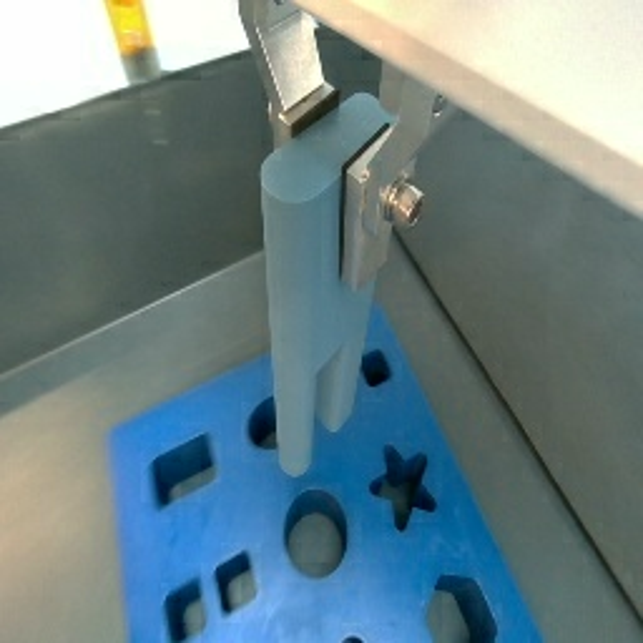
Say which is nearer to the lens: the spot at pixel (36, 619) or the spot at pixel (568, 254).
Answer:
The spot at pixel (36, 619).
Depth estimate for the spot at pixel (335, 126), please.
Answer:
12.8 cm.
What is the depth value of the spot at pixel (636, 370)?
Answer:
28.7 cm.
